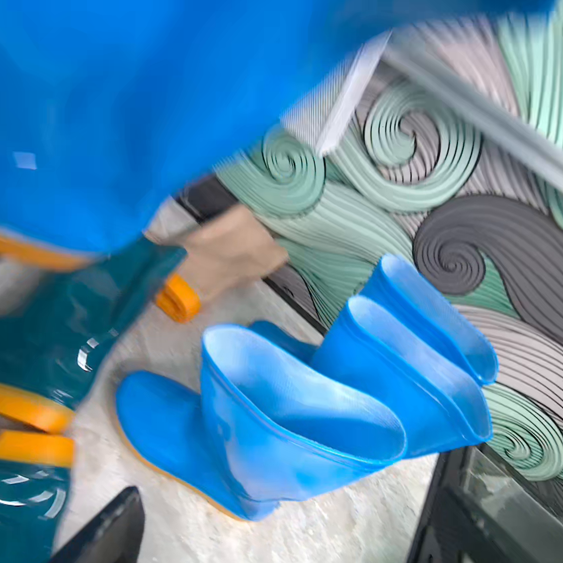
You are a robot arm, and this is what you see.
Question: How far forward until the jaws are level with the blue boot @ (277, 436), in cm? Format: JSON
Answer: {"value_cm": 10.6}

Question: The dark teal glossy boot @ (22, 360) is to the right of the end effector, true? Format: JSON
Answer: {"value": false}

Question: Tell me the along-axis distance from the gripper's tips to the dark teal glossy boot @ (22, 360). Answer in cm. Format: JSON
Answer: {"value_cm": 24.5}

